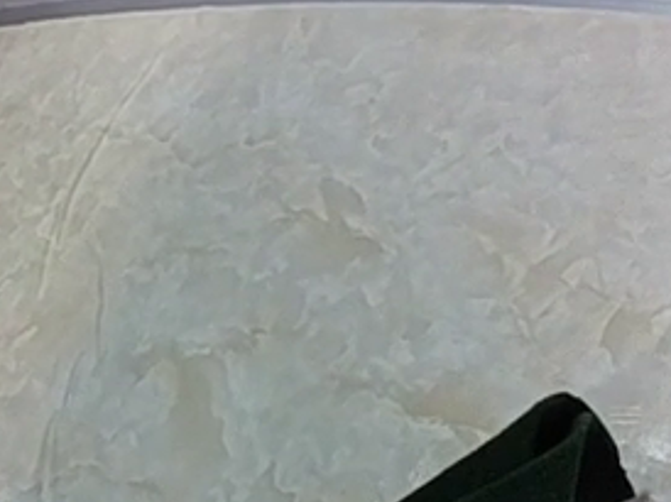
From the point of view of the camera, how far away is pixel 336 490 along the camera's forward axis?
293 millimetres

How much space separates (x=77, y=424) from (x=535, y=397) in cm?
20.7

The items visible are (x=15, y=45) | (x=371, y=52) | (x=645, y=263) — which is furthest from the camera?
(x=15, y=45)

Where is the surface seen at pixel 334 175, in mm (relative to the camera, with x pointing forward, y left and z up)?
(362, 0, 33)

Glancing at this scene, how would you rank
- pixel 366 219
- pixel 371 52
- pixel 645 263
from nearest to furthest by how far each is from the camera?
pixel 645 263, pixel 366 219, pixel 371 52

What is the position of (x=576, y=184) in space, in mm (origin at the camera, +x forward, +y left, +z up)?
(309, -91, 26)

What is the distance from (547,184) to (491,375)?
0.08 m

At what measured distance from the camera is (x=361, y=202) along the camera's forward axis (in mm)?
349

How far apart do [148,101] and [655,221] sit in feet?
0.90

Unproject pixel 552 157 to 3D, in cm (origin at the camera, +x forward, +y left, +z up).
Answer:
(31.9, -8.4, 3.7)

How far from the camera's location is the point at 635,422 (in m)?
0.26

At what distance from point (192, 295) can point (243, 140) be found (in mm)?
81

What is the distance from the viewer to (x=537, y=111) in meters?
0.33

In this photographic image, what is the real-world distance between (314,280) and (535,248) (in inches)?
3.59

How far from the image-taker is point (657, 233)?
286mm

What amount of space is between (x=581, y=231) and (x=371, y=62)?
0.451ft

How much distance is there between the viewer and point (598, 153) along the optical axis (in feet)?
1.02

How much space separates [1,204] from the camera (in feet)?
1.53

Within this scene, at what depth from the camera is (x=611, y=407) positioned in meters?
0.27

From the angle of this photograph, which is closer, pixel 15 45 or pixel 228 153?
pixel 228 153

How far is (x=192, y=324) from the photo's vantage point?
358 millimetres

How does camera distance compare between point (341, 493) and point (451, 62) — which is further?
point (451, 62)

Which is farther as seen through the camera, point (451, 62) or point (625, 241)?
point (451, 62)
